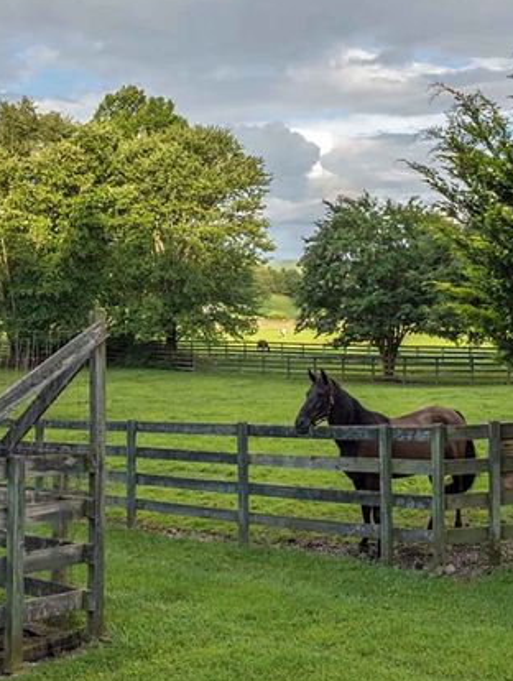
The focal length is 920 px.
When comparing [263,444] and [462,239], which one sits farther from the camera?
[263,444]

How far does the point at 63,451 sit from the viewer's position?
701 cm

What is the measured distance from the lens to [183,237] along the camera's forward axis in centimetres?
4660

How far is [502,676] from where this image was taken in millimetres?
5624

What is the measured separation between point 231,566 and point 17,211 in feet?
129

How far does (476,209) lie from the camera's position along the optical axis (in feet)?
30.5

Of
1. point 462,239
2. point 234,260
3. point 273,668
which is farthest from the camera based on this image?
point 234,260

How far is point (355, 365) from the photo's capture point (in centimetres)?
4131

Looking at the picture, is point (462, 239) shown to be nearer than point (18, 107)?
Yes

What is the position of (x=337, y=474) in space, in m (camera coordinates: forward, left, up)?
(14.19, -1.25, -2.05)

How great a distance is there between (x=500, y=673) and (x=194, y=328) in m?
41.6

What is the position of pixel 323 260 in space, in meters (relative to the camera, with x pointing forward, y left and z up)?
(40.36, -2.95, 3.53)

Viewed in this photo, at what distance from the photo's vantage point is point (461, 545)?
9.50 m

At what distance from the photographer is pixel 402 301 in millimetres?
38097

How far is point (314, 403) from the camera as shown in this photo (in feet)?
33.7

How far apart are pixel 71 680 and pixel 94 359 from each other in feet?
7.03

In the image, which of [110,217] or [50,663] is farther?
[110,217]

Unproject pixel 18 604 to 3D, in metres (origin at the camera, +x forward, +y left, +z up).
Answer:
(6.14, 1.53, -1.70)

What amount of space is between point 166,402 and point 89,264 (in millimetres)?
21891

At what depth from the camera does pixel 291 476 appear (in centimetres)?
1436

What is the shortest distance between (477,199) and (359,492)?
3.20 metres

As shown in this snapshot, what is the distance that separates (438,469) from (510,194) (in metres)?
2.82

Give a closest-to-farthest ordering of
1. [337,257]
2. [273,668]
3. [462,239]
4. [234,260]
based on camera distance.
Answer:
1. [273,668]
2. [462,239]
3. [337,257]
4. [234,260]
